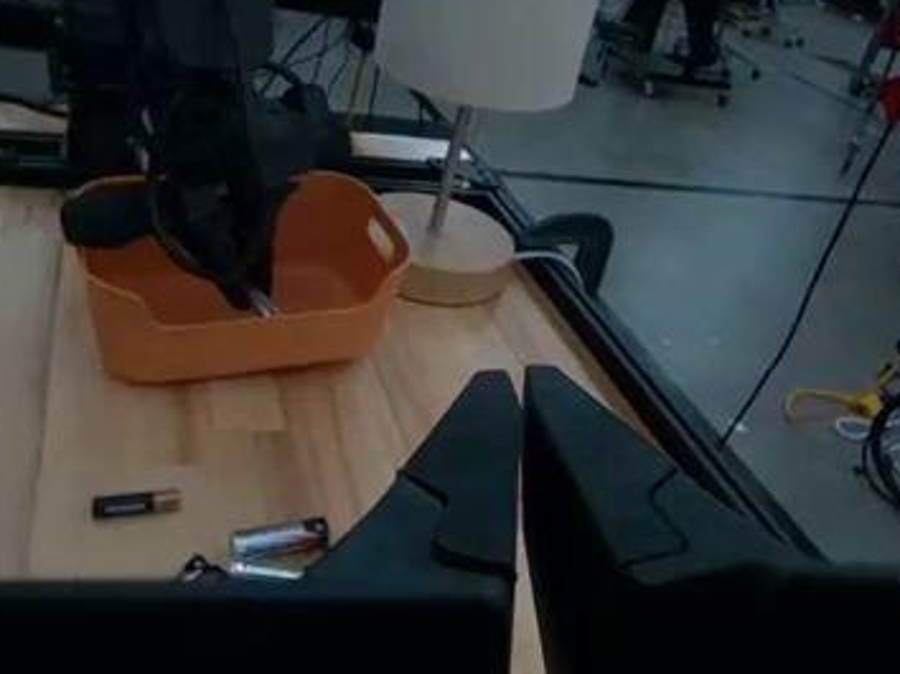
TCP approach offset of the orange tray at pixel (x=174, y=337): 0.35m
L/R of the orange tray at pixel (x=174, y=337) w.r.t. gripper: left
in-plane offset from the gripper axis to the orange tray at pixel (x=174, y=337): 0.16m to the left / 0.16m down
